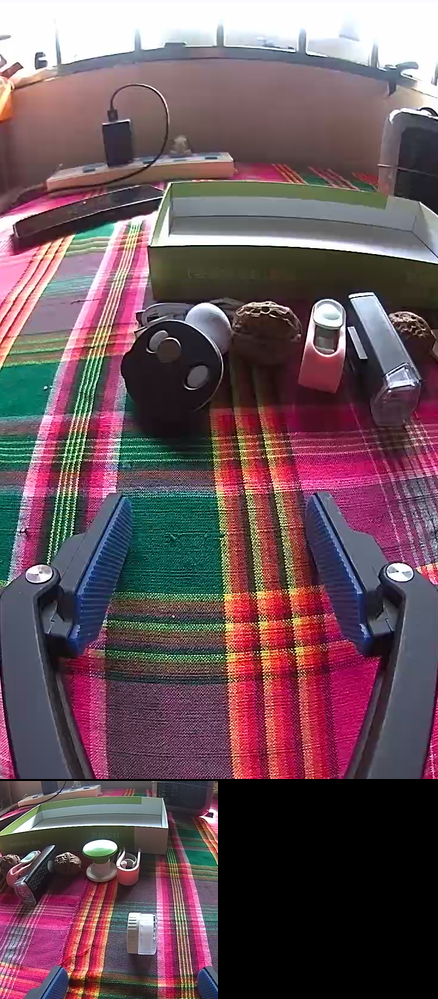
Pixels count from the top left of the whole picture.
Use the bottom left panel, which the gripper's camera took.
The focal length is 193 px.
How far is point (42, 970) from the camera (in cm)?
12.2
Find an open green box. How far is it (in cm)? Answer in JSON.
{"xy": [83, 835], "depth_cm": 20.4}
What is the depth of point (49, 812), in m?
0.313
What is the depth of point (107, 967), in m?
0.124
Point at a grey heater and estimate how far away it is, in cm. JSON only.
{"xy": [184, 781], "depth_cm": 27.2}
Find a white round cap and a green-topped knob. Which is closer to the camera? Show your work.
White round cap: at (142, 932), depth ≈ 11.4 cm
Green-topped knob: at (101, 860), depth ≈ 16.8 cm
Comparison: 11.4 < 16.8
Answer: white round cap
